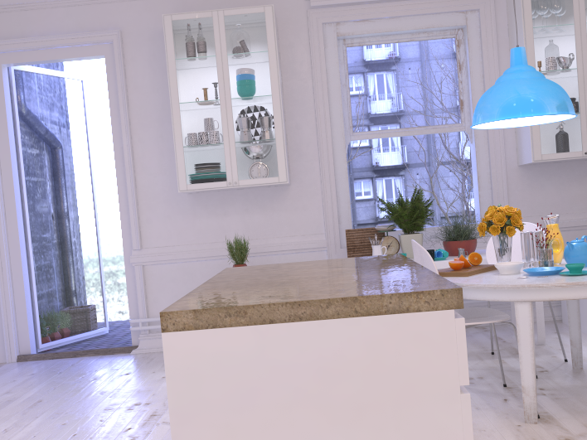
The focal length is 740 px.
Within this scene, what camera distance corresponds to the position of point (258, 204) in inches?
230

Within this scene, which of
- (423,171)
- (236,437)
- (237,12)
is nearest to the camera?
(236,437)

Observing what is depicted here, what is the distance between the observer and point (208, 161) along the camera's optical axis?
546cm

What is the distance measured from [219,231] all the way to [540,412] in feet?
10.3

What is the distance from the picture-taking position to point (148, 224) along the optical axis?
588 cm

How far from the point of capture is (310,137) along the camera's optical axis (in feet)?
19.1

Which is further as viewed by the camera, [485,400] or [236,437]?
[485,400]

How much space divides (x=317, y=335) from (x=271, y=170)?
3.92 m

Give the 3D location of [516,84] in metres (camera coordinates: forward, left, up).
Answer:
(3.87, -1.17, 0.71)

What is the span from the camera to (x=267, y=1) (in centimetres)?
582

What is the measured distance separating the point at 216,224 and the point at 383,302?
437 centimetres

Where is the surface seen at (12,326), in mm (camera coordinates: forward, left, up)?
(5922, 2257, -855)

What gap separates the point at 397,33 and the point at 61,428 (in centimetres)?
389

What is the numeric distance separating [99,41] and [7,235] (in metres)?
1.72

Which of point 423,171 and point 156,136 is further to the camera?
point 423,171

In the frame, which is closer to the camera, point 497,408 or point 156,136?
point 497,408

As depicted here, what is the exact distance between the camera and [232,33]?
5439mm

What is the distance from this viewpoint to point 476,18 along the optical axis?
5.81 m

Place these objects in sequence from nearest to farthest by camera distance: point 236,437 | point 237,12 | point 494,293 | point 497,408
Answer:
point 236,437
point 494,293
point 497,408
point 237,12

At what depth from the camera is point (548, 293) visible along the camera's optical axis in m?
3.17

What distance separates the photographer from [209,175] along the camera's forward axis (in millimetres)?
5463

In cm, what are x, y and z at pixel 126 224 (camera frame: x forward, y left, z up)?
(594, 134, -3)

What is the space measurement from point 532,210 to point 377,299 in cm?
455
